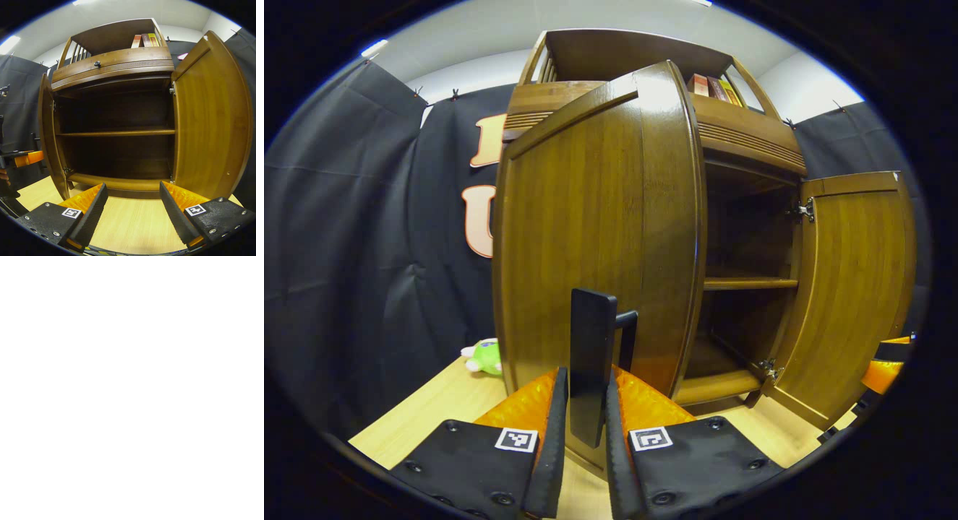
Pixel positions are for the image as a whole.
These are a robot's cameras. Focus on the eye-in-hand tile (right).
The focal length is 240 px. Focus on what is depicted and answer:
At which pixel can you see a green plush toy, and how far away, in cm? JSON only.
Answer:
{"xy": [484, 356], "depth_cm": 49.2}

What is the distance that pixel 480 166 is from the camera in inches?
28.88

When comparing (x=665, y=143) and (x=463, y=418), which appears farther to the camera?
(x=463, y=418)

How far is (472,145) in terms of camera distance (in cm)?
71.4

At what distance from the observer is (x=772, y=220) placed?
42.7 cm

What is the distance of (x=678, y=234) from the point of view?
0.133 meters

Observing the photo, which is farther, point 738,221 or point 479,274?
point 479,274

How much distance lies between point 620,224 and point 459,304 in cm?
96.0

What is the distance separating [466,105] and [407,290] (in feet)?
3.274

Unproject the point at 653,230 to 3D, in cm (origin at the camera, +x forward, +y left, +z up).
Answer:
(14.6, -2.7, 2.1)

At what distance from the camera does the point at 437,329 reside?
0.767m

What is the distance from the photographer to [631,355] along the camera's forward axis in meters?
0.149

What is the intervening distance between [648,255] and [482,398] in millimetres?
558

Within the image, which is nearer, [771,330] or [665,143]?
[665,143]

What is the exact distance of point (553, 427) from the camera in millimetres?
70

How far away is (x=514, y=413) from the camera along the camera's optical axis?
7.6 cm

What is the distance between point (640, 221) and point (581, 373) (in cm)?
11.7

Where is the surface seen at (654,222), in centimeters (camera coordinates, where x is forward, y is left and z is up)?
(14.5, -2.8, 2.7)
